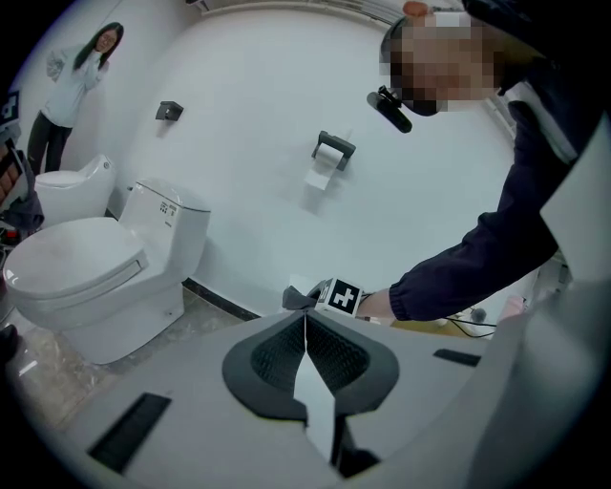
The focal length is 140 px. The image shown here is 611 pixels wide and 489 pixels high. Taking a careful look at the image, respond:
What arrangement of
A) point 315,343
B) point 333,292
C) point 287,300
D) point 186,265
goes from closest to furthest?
point 315,343
point 333,292
point 287,300
point 186,265

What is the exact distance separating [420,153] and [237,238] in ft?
3.637

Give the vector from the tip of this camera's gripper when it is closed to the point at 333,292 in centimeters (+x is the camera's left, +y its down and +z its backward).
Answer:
(-4.4, 3.8, -14.5)

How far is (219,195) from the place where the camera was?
681 millimetres

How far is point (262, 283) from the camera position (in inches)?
29.76

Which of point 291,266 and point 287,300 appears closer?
point 287,300

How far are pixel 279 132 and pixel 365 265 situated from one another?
82.0 cm

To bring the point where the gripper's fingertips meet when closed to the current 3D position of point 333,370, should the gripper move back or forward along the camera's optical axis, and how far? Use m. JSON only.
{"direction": "back", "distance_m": 0.036}

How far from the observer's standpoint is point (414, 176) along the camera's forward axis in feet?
2.050

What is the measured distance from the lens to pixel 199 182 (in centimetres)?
67.0

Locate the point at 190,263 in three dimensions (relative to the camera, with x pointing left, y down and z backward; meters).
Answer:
(0.484, 0.083, -0.511)

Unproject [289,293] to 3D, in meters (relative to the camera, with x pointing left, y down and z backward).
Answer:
(0.044, 0.139, -0.385)

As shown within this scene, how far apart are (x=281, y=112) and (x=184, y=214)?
678 millimetres

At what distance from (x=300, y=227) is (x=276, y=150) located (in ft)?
1.333

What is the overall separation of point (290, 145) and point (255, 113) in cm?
29.7

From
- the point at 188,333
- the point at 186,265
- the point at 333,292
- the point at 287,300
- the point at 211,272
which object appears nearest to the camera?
the point at 333,292

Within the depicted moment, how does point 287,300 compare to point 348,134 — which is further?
point 348,134

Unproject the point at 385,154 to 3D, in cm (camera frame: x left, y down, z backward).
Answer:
(-40.6, -45.7, -61.4)

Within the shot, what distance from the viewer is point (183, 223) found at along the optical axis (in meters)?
0.409

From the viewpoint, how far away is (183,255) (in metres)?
0.452

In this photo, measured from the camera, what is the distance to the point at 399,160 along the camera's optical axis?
615mm

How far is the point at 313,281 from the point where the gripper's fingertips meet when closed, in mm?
509

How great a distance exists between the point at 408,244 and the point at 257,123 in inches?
40.85

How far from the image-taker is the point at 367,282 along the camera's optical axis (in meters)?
0.741

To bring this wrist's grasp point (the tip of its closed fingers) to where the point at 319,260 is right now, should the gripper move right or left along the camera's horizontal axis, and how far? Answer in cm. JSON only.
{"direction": "right", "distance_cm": 6.2}

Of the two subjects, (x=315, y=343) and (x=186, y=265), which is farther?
(x=186, y=265)

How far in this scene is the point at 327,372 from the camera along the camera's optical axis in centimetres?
7.9
